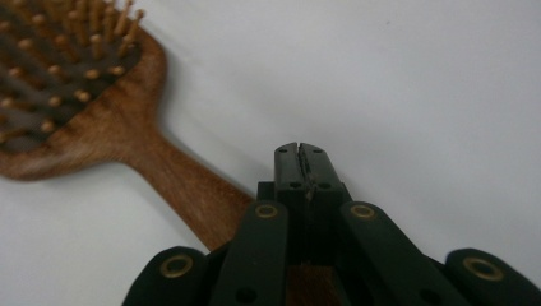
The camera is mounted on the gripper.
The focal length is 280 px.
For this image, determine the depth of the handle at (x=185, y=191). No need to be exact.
9cm.
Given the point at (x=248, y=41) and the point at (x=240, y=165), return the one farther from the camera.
The point at (x=248, y=41).
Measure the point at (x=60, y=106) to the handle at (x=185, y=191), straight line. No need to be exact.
5cm.
